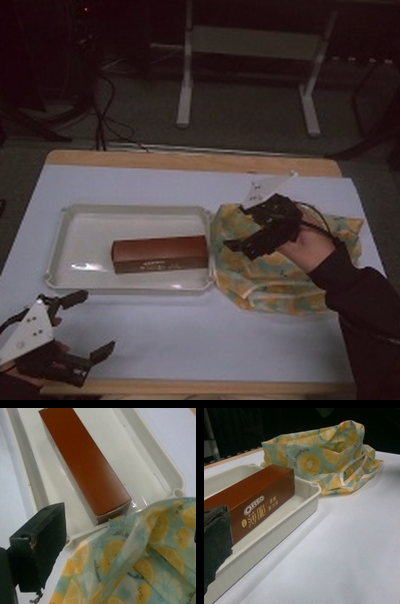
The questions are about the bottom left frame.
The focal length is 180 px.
<question>Q: distance between the surface at 17,538 and the cloth at 144,567?
Options: 3.6 inches | 7.8 inches | 1.7 inches</question>
<answer>7.8 inches</answer>
<question>Tell me the distance between the surface at 100,473 and the surface at 135,504.
Options: 5.5 inches | 3.1 inches</question>
<answer>3.1 inches</answer>
<question>depth from camera for the cloth at 144,567
Options: 9.0 inches | 19.1 inches | 4.2 inches</question>
<answer>9.0 inches</answer>
<question>How far away does the surface at 99,458 sit from the point where this was shot?
Options: 19.0 inches | 9.1 inches | 4.3 inches | 2.1 inches</question>
<answer>9.1 inches</answer>
